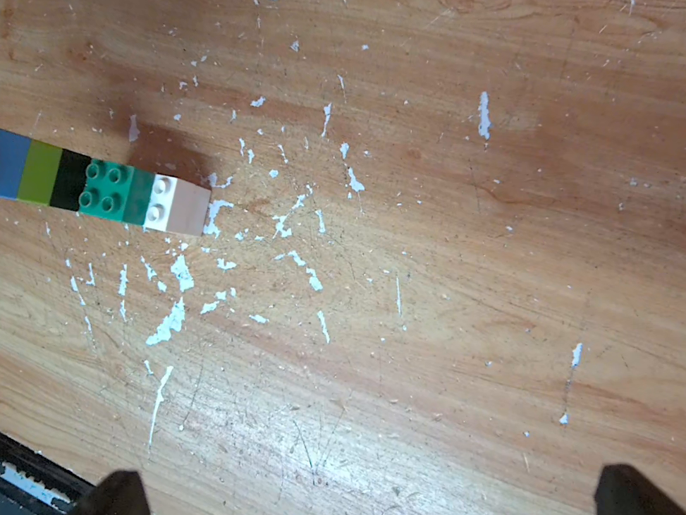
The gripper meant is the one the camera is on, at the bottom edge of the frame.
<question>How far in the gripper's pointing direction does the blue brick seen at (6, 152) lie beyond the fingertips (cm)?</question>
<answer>16.9 centimetres more.</answer>
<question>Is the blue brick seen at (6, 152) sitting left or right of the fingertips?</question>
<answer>I'm going with left.</answer>
